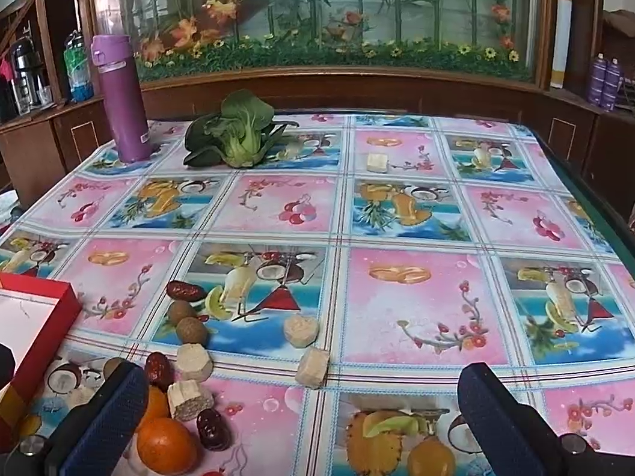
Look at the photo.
Suppose the arm on whichever side of the frame is closer handles the purple flask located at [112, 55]. Is that the right-side arm? -> no
Right or left: which direction should I push the purple flask to close its gap with the photo's centre line? -> right
